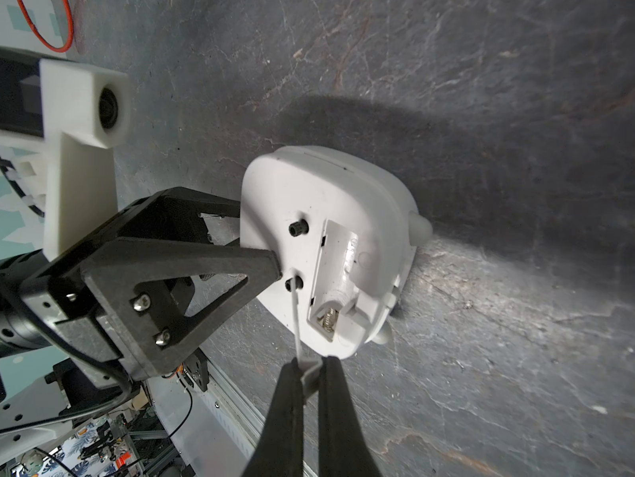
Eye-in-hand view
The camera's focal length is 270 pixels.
<question>How much distance lies between the spot at x=453, y=260 and the spot at x=543, y=218, point to point?
a. 3.5 centimetres
b. 2.2 centimetres</question>
<answer>a.</answer>
<question>i need the depth for the spot at x=2, y=207
a. 30.0 centimetres
b. 67.3 centimetres
c. 100.8 centimetres
d. 44.9 centimetres</question>
<answer>d.</answer>
<question>ok so the spot at x=543, y=218 and the spot at x=453, y=260, which one is further away from the camera in this shot
a. the spot at x=543, y=218
b. the spot at x=453, y=260</question>
<answer>b.</answer>
<question>What's the z-distance of the spot at x=210, y=134 from the camera?
a. 2.4 centimetres
b. 5.0 centimetres
c. 21.9 centimetres
d. 10.5 centimetres</question>
<answer>c.</answer>
<question>Please compare the spot at x=407, y=169 and the spot at x=505, y=53 and say which is nearer to the camera.
a. the spot at x=407, y=169
b. the spot at x=505, y=53</question>
<answer>b.</answer>
<question>How far away does the spot at x=423, y=195 sit from the point where this was shot?
a. 6.7 centimetres
b. 12.4 centimetres
c. 22.6 centimetres</question>
<answer>b.</answer>
